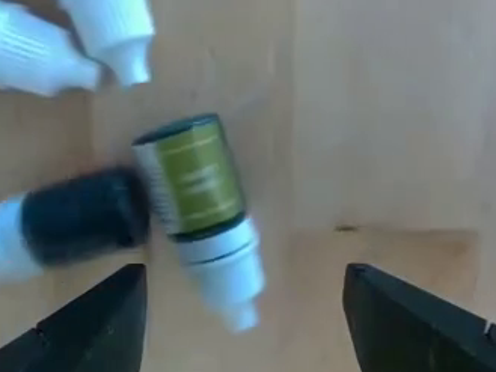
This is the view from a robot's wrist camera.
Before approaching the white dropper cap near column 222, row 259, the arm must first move 8 millimetres left and 10 millimetres up.
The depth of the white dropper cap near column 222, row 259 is 102 millimetres.
